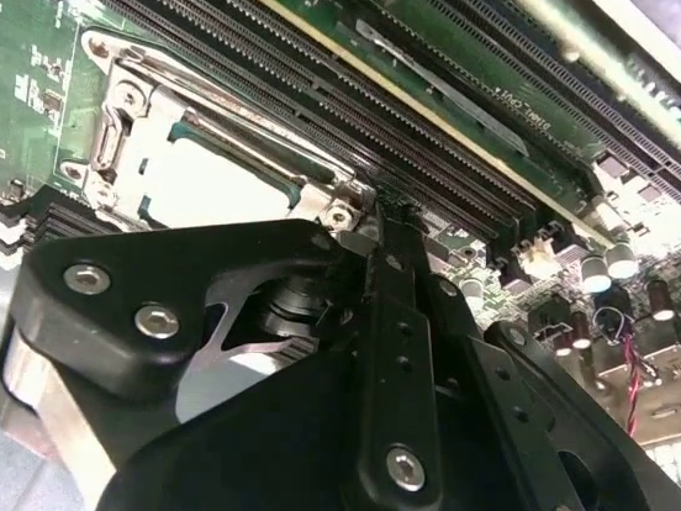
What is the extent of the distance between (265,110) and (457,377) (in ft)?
0.288

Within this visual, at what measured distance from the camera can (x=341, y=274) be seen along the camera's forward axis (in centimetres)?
11.7

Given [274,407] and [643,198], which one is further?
[643,198]

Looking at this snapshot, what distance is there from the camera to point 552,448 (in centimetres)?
7.6

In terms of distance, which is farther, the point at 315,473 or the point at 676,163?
the point at 676,163

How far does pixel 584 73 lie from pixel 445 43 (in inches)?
1.24

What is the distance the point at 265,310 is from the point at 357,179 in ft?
0.185

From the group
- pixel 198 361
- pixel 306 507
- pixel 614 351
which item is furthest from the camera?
pixel 614 351

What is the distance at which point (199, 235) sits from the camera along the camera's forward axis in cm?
9.4

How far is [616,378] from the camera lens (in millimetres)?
173

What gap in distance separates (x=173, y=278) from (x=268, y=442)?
3.1 cm

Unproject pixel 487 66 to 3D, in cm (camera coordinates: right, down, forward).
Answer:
(3.5, -4.5, 11.5)

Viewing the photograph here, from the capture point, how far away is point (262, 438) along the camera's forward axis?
2.58 inches

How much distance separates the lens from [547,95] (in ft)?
0.359

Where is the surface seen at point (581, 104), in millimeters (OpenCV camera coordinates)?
(55, -34, 108)

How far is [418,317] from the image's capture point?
9.6 centimetres

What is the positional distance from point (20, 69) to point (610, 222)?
0.170 metres

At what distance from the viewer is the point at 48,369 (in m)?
0.069

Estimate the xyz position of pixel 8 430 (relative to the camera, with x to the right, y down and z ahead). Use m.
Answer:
(-0.054, 0.029, 0.081)

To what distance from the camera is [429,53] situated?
11.6cm

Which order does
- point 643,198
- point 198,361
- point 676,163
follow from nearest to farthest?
point 198,361
point 676,163
point 643,198

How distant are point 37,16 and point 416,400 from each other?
0.138 meters
